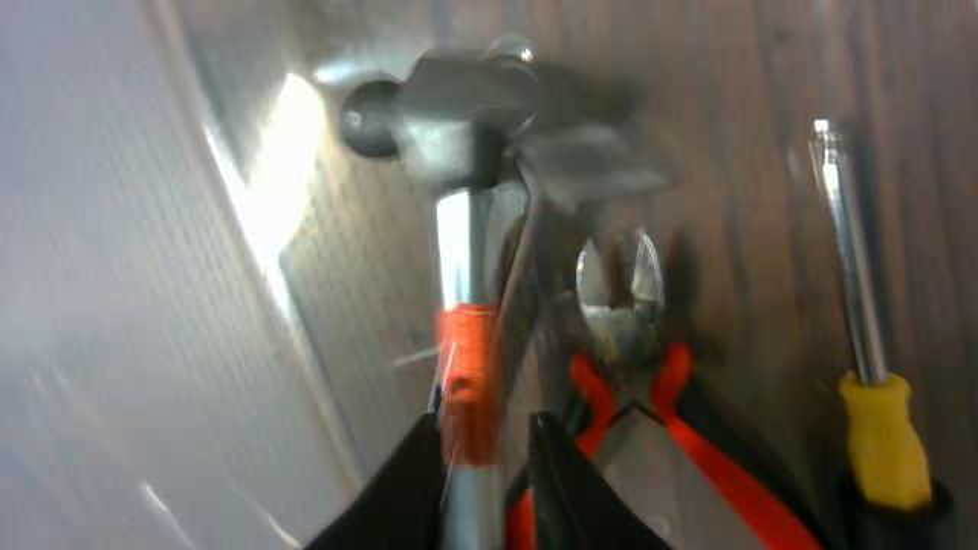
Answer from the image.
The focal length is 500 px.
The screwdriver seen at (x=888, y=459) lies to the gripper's right.
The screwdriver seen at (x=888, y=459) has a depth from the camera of 0.093 metres.
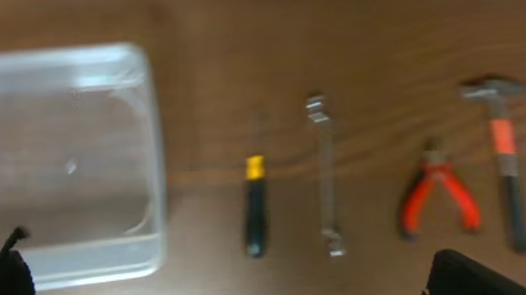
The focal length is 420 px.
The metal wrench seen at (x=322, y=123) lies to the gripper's right.
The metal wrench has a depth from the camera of 0.438 metres.
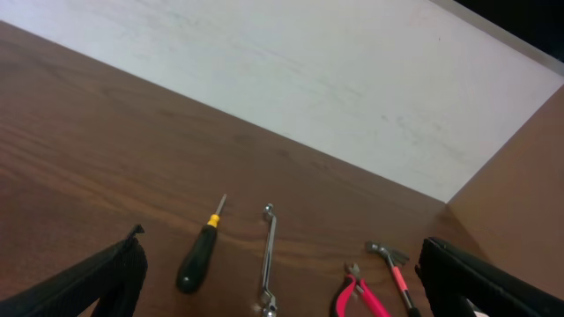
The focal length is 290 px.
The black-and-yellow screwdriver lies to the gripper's left.
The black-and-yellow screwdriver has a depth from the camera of 0.254 metres.
